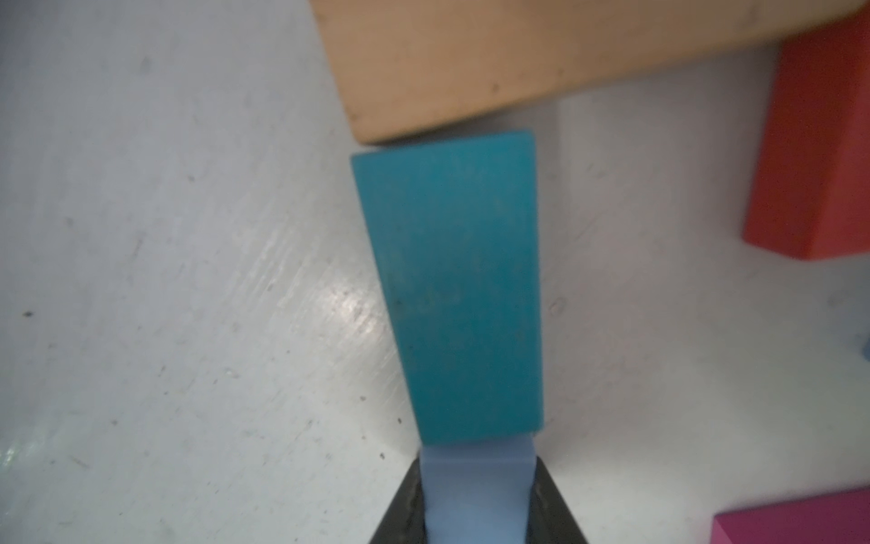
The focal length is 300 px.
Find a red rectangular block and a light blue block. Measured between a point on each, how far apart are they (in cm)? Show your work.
Red rectangular block: pixel (808, 218), depth ≈ 5.5 cm
Light blue block: pixel (494, 497), depth ≈ 7.4 cm
Gap across the image ≈ 8.1 cm
Depth gap = 7.4 − 5.5 = 1.9 cm
Total distance = √(gap across the image² + depth gap²) = √(8.1² + 1.9²) = 8.3 cm
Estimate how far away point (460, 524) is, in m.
0.077
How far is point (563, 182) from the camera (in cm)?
6.1
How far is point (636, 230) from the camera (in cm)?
6.6
